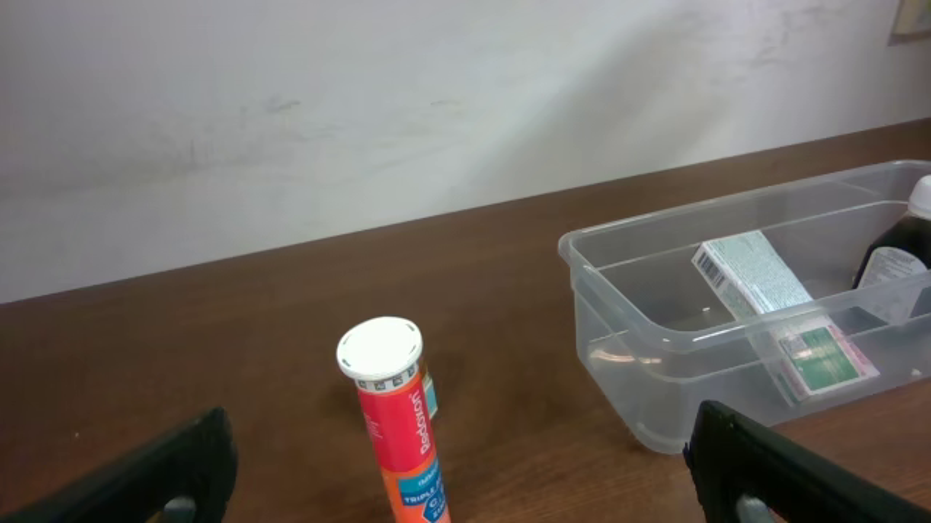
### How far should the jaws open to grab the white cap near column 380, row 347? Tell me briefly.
Something like 33 mm.

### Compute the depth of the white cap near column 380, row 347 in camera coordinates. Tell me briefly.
183 mm or so.

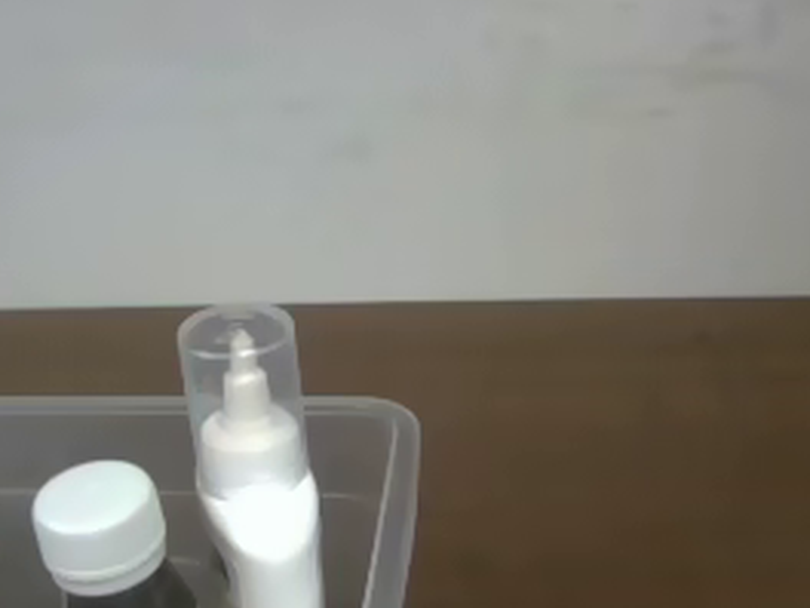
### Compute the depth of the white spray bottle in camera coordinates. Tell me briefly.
259 mm or so.

